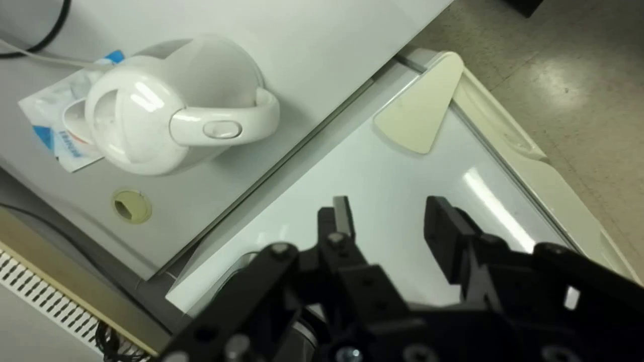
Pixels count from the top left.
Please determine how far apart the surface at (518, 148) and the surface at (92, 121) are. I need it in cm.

48

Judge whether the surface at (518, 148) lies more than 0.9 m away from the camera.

no

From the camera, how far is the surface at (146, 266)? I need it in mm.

758

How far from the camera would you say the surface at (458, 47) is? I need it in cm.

125

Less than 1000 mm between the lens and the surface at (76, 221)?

yes

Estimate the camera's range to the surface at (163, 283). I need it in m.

0.78

